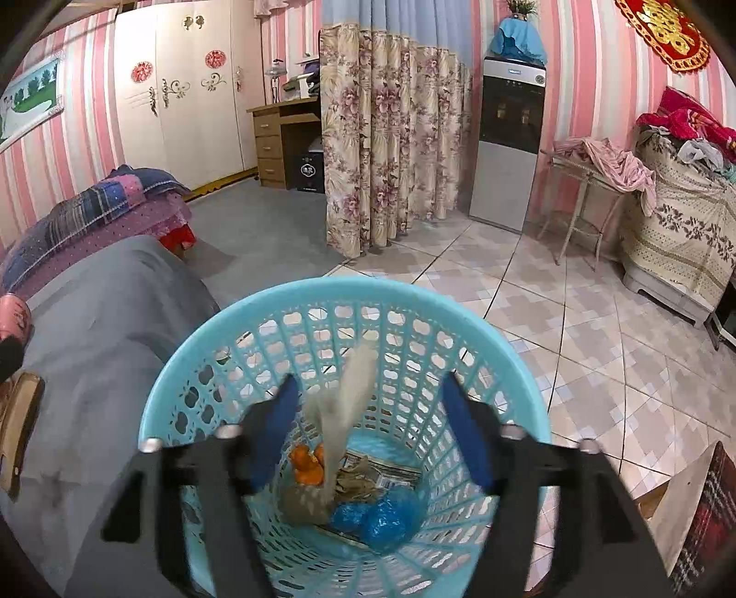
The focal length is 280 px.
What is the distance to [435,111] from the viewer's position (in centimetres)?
105.1

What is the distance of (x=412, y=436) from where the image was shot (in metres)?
0.310

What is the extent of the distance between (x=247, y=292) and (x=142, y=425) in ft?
3.315

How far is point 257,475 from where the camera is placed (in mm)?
64

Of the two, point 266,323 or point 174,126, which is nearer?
point 266,323

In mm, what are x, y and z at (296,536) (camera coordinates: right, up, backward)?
(-83, -269, -236)

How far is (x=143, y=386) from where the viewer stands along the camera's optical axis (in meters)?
0.166

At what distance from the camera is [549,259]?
1274 mm

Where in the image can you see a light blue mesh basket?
[184, 414]

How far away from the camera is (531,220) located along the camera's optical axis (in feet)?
5.230

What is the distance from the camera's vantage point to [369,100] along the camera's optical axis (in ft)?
2.629

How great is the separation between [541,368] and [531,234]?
1.073m

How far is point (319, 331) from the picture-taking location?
0.857 ft

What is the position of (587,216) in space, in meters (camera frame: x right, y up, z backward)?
(1.369, 0.537, -1.325)

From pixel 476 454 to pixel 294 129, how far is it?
2338mm

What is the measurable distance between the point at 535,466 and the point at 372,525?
25.3 cm

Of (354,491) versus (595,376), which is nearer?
(354,491)

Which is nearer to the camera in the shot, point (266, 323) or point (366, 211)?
point (266, 323)
